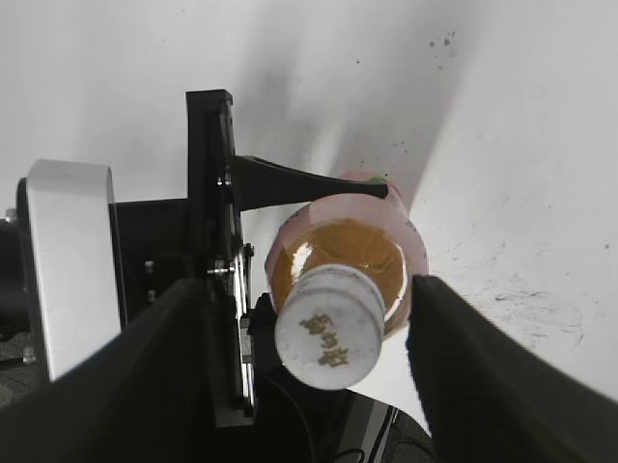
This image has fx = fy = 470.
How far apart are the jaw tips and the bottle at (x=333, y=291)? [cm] roughly 1.3 centimetres
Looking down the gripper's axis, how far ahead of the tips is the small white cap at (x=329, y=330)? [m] roughly 0.006 metres
